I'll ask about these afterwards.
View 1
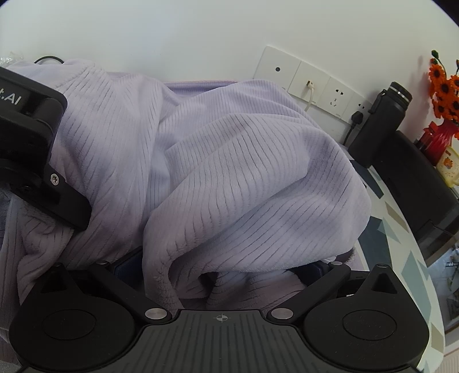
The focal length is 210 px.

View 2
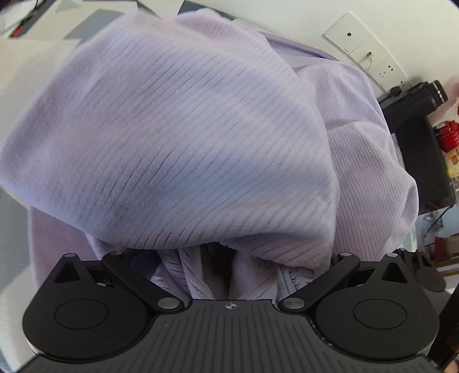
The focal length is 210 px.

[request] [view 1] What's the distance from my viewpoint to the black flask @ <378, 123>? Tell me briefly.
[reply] It's about 429 mm away.
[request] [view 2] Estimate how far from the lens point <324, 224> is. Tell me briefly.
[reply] Maybe 96 mm.
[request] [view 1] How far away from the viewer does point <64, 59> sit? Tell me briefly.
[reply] That's 306 mm.
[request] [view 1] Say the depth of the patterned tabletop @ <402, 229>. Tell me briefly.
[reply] 360 mm from the camera.
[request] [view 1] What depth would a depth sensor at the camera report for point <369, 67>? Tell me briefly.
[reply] I'd estimate 401 mm.
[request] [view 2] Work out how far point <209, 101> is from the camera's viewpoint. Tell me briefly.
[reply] It's about 105 mm away.
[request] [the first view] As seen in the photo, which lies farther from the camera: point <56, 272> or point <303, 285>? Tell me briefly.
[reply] It would be point <303, 285>.
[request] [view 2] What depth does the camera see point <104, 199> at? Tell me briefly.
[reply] Close to 97 mm.
